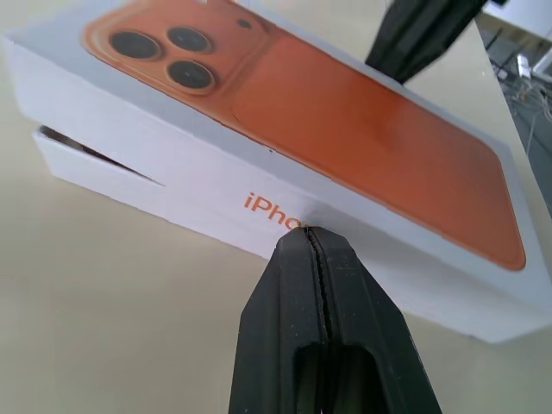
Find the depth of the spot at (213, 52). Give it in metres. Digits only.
0.112

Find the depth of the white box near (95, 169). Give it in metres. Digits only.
0.113

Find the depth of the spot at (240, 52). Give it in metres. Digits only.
0.118

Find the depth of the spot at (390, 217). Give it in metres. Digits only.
0.096

